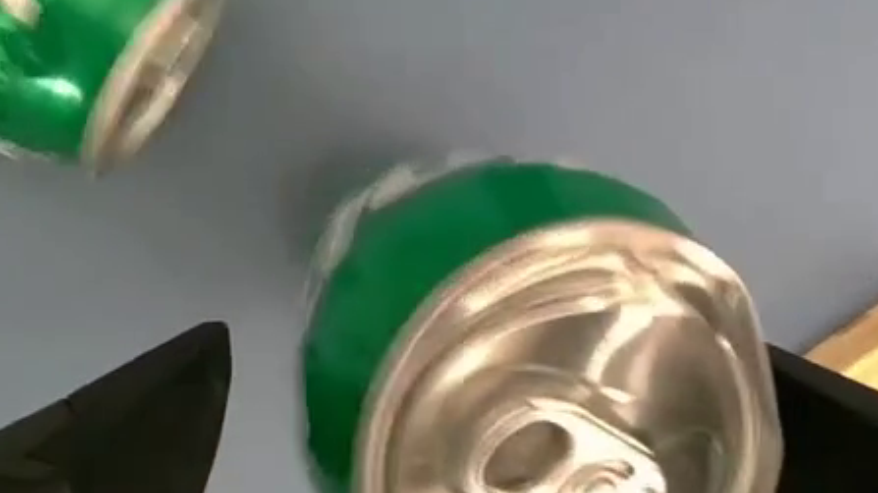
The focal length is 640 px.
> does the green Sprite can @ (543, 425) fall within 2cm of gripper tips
Nope
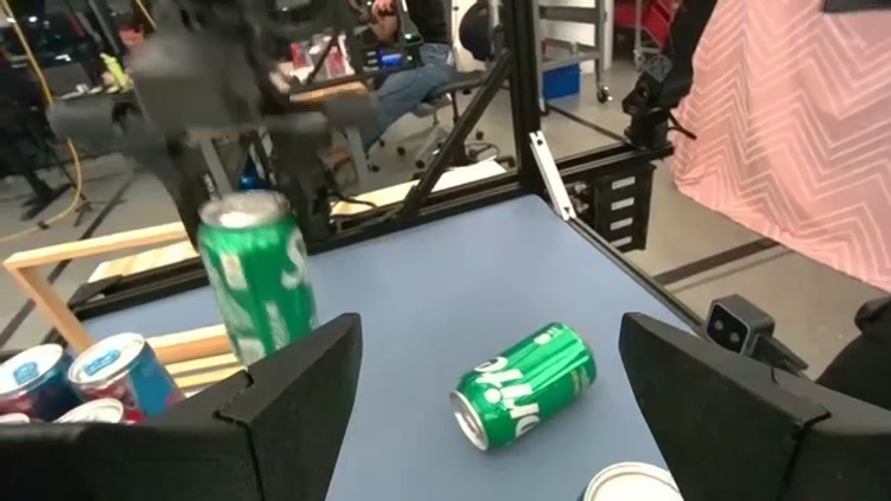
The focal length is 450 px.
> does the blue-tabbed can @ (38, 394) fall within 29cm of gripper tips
Nope
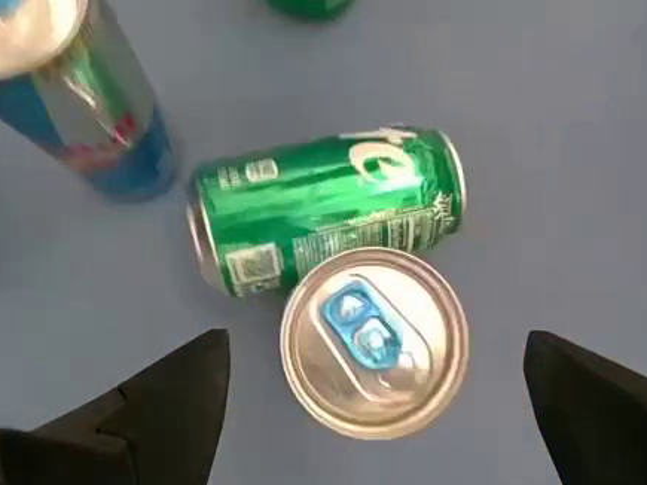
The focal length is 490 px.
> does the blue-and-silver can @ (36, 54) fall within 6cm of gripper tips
Nope
